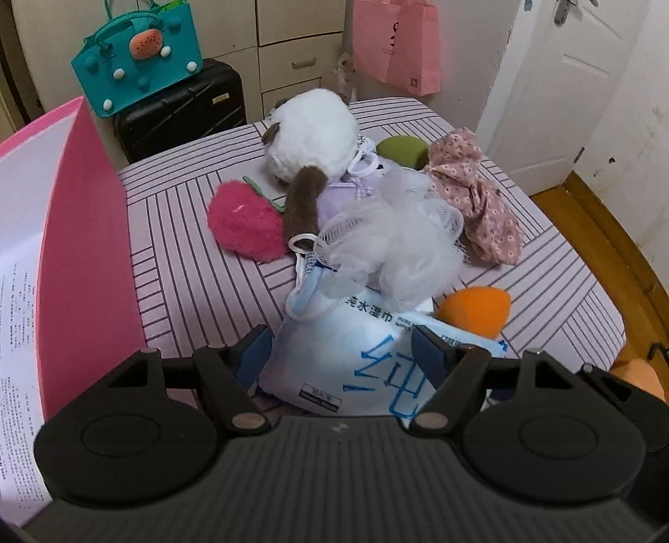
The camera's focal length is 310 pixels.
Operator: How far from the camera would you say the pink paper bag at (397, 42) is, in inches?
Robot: 27.4
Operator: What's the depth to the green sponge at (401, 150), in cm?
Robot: 25.0
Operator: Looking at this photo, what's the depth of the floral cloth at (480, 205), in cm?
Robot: 20.1
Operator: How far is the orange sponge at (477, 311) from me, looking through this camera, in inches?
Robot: 6.8
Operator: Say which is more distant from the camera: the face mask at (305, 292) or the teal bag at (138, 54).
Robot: teal bag
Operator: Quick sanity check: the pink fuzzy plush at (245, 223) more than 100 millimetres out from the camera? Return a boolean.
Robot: true
